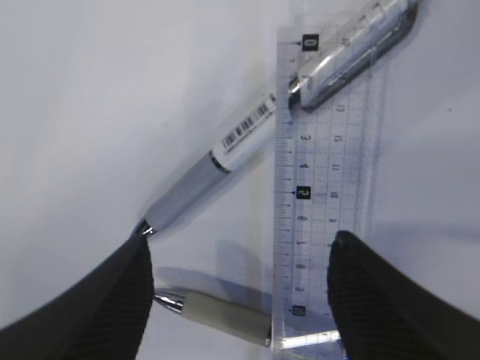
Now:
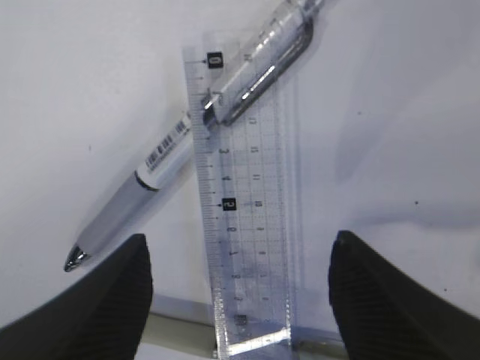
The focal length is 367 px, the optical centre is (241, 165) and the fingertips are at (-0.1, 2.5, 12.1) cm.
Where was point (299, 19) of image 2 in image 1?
[404, 5]
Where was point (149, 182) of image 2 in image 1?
[224, 163]
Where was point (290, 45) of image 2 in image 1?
[391, 31]
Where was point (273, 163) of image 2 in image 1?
[355, 154]
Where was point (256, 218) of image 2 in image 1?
[329, 209]
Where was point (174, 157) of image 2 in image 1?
[252, 140]
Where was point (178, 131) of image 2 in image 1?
[259, 114]
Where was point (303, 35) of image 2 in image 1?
[404, 22]
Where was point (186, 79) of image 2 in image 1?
[276, 61]
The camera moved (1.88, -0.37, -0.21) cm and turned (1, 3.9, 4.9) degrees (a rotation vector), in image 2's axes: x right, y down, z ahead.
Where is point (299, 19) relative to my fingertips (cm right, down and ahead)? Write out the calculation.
Same point in image 1: (404, 5)
Lens distortion: small
Without the rotation = (404, 5) rotated by (-1, -3.9, -4.9) degrees = (361, 5)
Shift in x = 361 - 299 = 62 px
Pixels from centre = 361 - 241 = 120 px
Depth = (focal length * move right - pixels from centre * move ahead) / shift = (367 * 1.88 - 120 * (-0.21)) / 62 = (689.96 - (-25.2)) / 62 = 715.16 / 62 = 11.5 cm
Right of the camera = (x - centre x) * depth / focal length = (299 - 241) * 11.5 / 367 = 1.8 cm
Down from the camera = (y - centre y) * depth / focal length = (19 - 165) * 11.5 / 367 = -4.6 cm
From the fingertips = (right, down, depth) - fingertips = (1.8, -4.6, 11.5) - (-0.1, 2.5, 12.1) = (1.9, -7.1, -0.6) cm
Between the fingers? no
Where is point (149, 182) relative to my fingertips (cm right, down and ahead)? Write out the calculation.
Same point in image 1: (224, 163)
Lens distortion: small
Without the rotation = (224, 163) rotated by (-1, -3.9, -4.9) degrees = (199, 172)
Shift in x = 199 - 149 = 50 px
Pixels from centre = 199 - 241 = -42 px
Depth = (focal length * move right - pixels from centre * move ahead) / shift = (367 * 1.88 - (-42) * (-0.21)) / 50 = (689.96 - 8.82) / 50 = 681.14 / 50 = 13.6 cm
Right of the camera = (x - centre x) * depth / focal length = (149 - 241) * 13.6 / 367 = -3.4 cm
Down from the camera = (y - centre y) * depth / focal length = (182 - 165) * 13.6 / 367 = 0.6 cm
From the fingertips = (right, down, depth) - fingertips = (-3.4, 0.6, 13.6) - (-0.1, 2.5, 12.1) = (-3.3, -1.9, 1.5) cm
Between the fingers? no
